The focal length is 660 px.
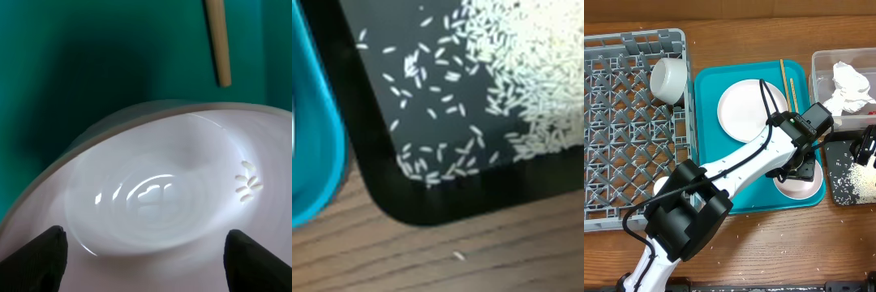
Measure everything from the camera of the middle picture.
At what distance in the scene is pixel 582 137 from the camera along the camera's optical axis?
332 millimetres

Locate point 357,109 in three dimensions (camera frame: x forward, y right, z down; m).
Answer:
(0.329, -0.040, -0.018)

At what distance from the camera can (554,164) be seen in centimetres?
33.2

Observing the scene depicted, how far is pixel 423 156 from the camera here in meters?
0.340

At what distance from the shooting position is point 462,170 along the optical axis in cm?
34.0

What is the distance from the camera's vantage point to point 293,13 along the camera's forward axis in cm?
31.4

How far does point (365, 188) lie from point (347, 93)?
4.7cm

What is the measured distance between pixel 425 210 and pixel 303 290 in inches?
3.37

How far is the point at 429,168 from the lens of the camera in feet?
1.119

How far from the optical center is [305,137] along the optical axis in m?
0.342

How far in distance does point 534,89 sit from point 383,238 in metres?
0.106

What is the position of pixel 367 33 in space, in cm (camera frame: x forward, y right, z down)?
(32.8, -3.5, -5.6)

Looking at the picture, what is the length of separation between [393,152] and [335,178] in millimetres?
32

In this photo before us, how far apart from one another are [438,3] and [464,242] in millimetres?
119

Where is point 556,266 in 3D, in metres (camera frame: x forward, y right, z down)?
(0.346, 0.053, 0.057)

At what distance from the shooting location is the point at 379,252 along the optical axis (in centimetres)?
35.3

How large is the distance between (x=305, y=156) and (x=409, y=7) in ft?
0.308

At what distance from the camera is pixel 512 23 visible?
323mm
